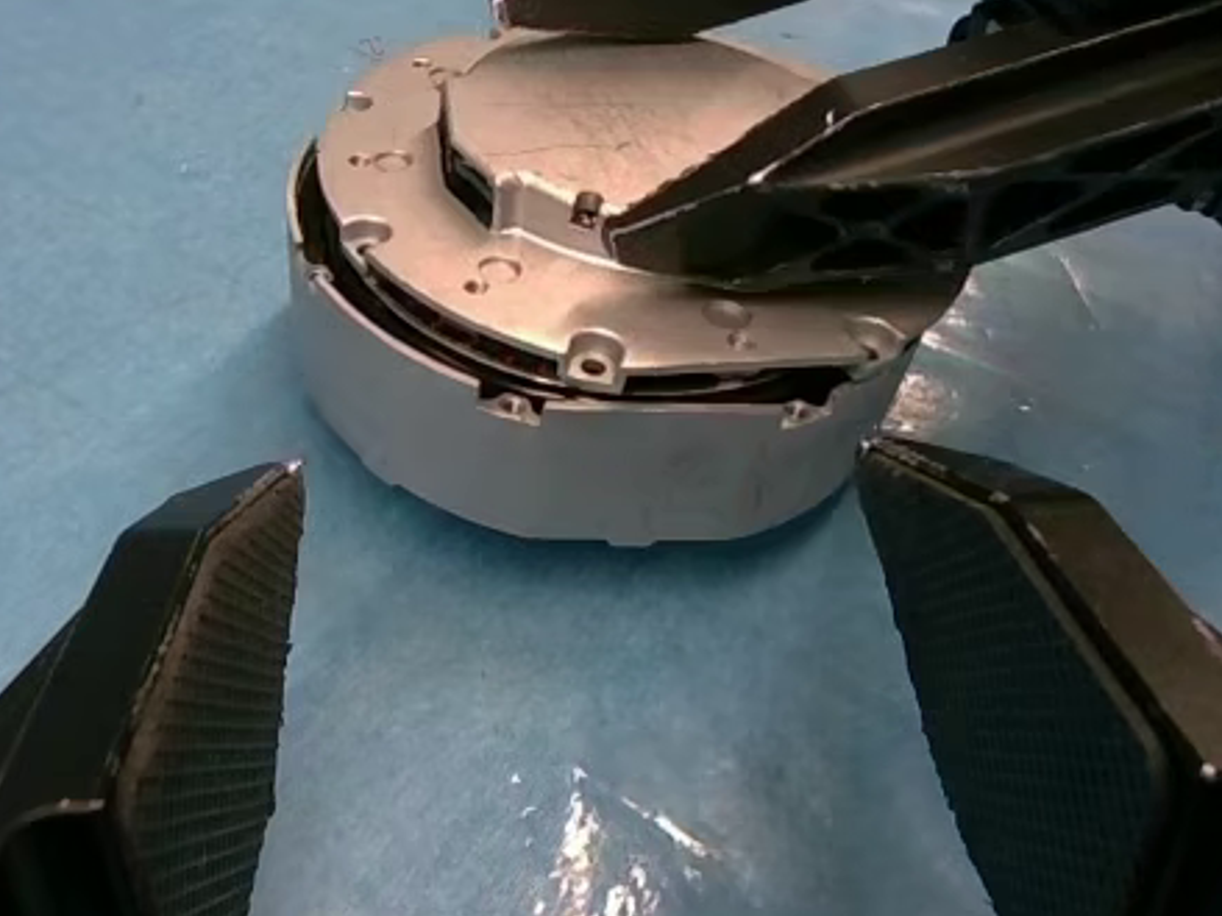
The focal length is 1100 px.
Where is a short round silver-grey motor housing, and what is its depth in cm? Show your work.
Location: (546, 388)
Edge pixels: (293, 290), (956, 290)
Apparent span = 956 − 293 = 663 px
Real span ≈ 8.4 cm
Depth = focal length × real span / apparent span = 1100 × 8.4 / 663 = 13.9 cm
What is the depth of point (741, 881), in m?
0.127
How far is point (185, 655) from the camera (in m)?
0.073
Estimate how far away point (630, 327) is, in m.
0.128
